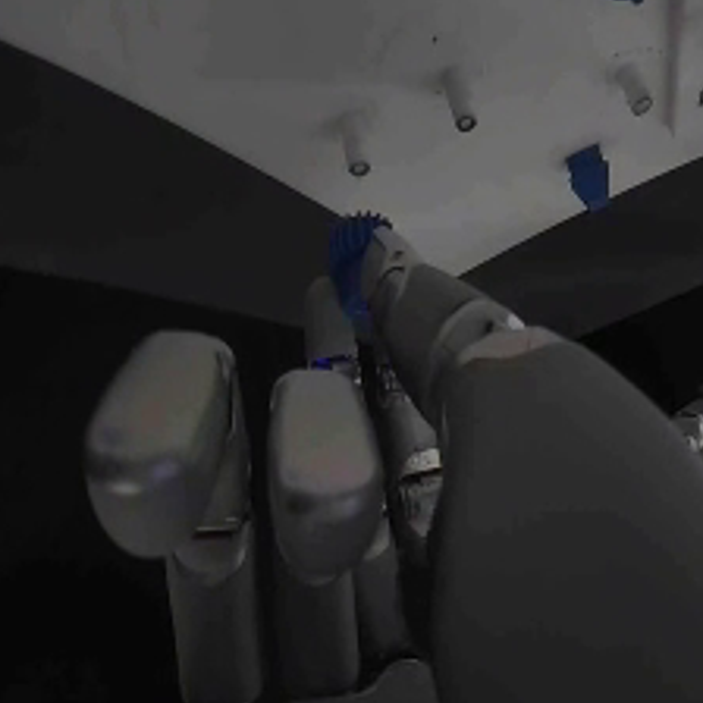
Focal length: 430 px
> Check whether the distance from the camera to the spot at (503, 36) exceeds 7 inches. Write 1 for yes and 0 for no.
0
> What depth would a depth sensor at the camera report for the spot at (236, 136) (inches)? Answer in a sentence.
The camera is 5.9 inches from the spot at (236, 136).
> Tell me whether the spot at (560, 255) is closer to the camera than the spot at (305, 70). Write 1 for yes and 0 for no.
0
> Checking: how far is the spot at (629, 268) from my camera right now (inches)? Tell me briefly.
14.0 inches.
